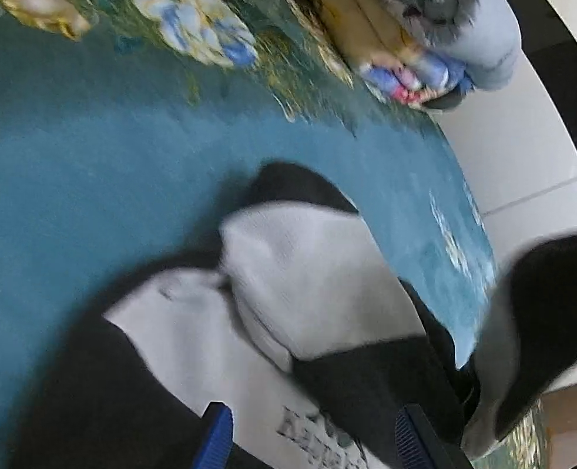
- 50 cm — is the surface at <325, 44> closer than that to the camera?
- No.
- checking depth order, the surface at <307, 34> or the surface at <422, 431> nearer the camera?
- The surface at <422, 431>.
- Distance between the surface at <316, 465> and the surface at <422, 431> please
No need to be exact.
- 19 cm.
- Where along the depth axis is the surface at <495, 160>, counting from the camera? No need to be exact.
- 145 cm.
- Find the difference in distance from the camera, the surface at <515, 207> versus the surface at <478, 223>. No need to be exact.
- 22 cm.
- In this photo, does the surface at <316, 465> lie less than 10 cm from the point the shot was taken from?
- No.
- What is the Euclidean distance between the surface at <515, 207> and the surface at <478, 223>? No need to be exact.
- 41 cm.
